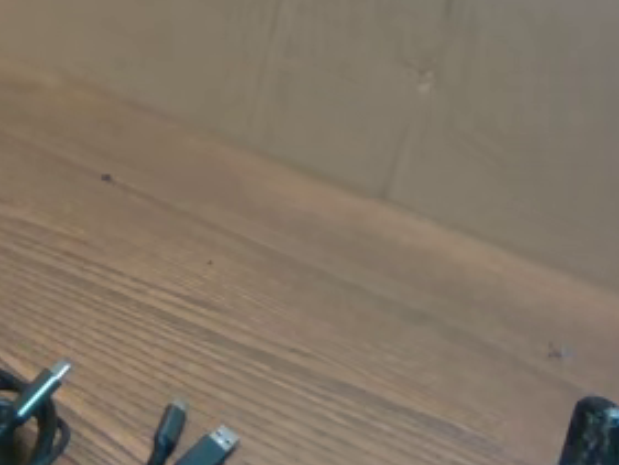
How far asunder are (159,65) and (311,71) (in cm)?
16.9

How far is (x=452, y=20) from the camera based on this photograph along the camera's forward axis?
0.59m

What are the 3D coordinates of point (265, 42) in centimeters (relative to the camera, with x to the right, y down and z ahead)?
(-4.2, -17.9, 66.2)

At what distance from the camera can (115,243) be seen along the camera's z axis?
48.8 cm

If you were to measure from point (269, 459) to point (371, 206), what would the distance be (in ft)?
1.08

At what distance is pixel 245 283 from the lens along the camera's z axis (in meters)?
0.49

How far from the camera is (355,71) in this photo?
0.64m

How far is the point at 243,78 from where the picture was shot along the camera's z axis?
26.88 inches

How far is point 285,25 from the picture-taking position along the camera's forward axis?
0.65m

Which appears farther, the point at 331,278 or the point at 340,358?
the point at 331,278

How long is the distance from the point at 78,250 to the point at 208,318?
0.10m

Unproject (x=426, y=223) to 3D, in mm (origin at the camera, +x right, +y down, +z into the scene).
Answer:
(99, -9, 645)

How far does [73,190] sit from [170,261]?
0.12m

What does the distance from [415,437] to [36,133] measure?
41.6 centimetres

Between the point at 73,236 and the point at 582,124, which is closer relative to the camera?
the point at 73,236

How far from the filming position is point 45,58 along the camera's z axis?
0.77 meters

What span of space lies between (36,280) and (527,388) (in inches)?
12.13

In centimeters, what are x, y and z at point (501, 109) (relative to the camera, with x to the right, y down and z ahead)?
(15.5, -10.2, 60.4)

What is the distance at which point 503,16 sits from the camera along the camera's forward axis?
0.58 meters

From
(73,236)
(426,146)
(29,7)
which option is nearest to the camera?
(73,236)

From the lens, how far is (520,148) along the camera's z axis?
1.996 ft

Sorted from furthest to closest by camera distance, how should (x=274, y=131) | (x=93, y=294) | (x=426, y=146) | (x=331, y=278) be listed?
(x=274, y=131)
(x=426, y=146)
(x=331, y=278)
(x=93, y=294)

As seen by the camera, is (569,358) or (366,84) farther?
(366,84)
